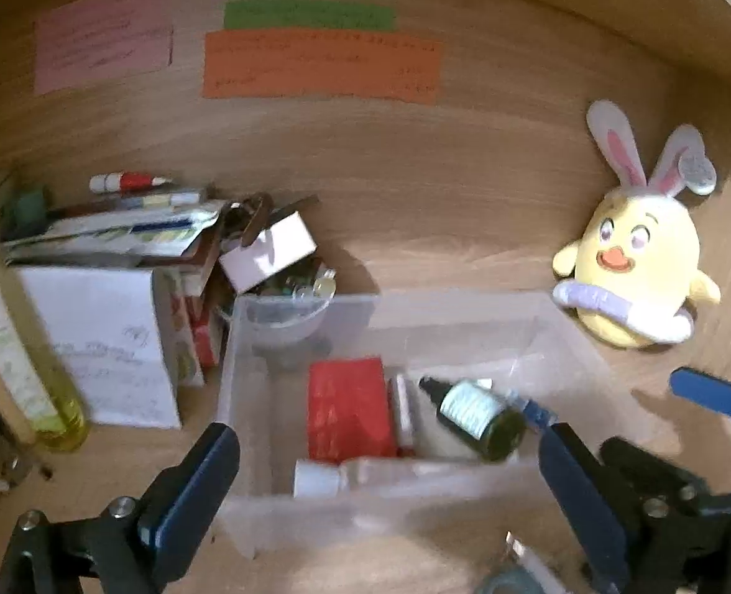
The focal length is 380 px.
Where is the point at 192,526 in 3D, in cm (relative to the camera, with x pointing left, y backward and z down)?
(4.2, -7.1, 5.3)

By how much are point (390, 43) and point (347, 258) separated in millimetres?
216

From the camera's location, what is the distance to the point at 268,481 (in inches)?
8.89

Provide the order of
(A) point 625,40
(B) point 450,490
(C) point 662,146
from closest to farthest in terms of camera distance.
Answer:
1. (B) point 450,490
2. (A) point 625,40
3. (C) point 662,146

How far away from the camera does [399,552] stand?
0.631ft

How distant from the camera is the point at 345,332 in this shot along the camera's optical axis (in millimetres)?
299

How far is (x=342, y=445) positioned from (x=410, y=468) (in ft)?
0.15

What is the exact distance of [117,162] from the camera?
28.3cm

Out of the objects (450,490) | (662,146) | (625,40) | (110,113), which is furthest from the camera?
(662,146)

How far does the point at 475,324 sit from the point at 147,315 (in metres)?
0.25

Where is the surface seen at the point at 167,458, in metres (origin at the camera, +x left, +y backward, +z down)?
(0.145, -0.232, 0.114)

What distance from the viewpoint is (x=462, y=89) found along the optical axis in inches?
12.46

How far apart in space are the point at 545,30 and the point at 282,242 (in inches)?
13.11

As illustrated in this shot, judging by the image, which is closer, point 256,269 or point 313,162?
point 256,269

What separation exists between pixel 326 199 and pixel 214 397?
0.20 m

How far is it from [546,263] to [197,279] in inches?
15.73

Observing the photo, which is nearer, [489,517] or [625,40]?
[489,517]

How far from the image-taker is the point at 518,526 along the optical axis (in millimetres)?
205

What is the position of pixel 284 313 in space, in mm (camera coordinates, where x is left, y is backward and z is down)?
(60, -281, 12)

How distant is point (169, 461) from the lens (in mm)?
231

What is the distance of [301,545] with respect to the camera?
18.8 centimetres

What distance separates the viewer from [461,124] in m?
0.34

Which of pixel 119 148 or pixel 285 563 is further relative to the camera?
pixel 119 148
